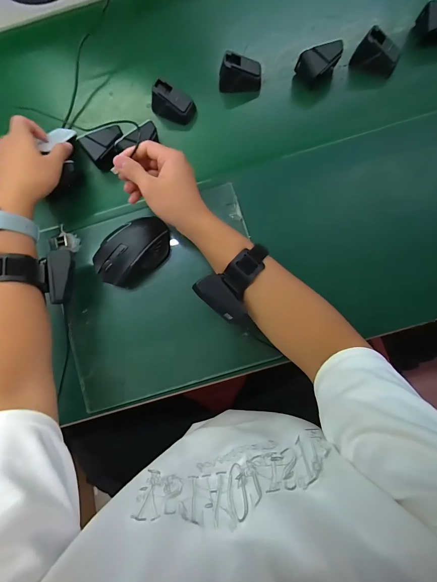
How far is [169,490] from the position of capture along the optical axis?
1.084 ft

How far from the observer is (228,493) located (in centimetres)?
33.4

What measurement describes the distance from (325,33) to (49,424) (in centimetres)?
69.8

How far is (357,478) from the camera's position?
9.37 inches

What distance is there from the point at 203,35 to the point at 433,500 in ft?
2.214

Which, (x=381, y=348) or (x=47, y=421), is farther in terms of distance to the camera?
(x=381, y=348)

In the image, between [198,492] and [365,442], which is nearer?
[365,442]

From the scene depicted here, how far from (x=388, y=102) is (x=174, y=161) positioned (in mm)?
467

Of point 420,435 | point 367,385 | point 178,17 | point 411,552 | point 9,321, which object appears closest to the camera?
point 411,552

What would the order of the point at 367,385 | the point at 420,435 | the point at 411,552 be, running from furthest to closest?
1. the point at 367,385
2. the point at 420,435
3. the point at 411,552

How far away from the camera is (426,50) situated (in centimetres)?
47.5

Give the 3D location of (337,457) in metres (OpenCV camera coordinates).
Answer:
(0.112, 0.157, 0.269)

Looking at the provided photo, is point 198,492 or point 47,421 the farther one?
point 198,492

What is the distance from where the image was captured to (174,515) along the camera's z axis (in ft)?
0.955

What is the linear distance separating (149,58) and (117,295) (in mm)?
416

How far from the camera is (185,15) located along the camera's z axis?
49.2 cm

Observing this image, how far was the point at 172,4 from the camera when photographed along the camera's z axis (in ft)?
1.624

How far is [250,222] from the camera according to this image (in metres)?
0.850

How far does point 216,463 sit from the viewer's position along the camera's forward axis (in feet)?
1.247

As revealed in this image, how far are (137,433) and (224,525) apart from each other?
0.298 meters

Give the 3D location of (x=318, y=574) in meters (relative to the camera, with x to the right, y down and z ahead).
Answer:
(0.070, 0.199, 0.199)

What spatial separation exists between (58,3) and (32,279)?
511mm

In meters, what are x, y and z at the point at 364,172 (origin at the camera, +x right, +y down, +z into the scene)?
(0.281, -0.230, 0.550)
